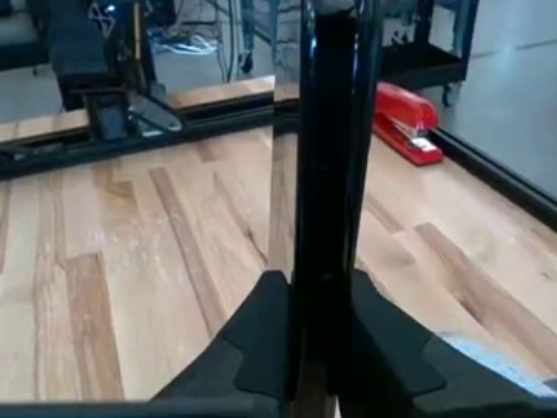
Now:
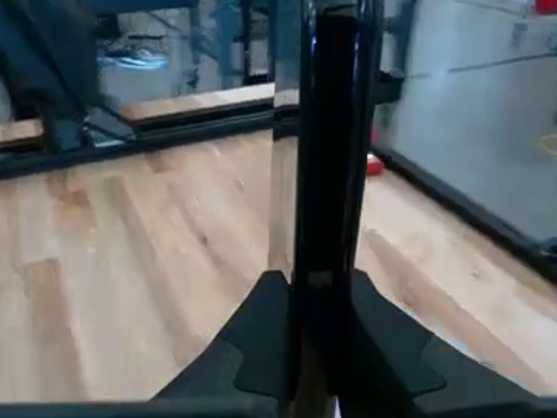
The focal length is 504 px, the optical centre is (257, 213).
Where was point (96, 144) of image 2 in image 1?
[143, 133]
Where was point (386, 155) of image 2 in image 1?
[446, 142]
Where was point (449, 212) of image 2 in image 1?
[517, 204]
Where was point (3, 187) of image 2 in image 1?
[52, 178]
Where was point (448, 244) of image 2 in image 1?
[515, 240]
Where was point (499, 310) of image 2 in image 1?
out of view
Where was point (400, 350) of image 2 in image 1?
on the gripper
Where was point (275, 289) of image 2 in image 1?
on the gripper
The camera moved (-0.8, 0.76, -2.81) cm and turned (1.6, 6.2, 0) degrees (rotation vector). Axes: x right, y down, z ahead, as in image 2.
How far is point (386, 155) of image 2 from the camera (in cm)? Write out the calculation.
Same point in image 1: (446, 142)
Lens distortion: small
Without the rotation = (446, 142) rotated by (-1.6, -6.2, 0) degrees = (385, 158)
Shift in y = 158 - 155 = 3 px, too small to triangulate
Estimated depth ≈ 69.8 cm
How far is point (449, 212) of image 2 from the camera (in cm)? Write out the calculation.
Same point in image 1: (517, 204)
Lens distortion: small
Without the rotation = (517, 204) rotated by (-1.6, -6.2, 0) degrees = (451, 218)
Shift in y = 218 - 212 = 6 px, too small to triangulate
Estimated depth ≈ 59.5 cm
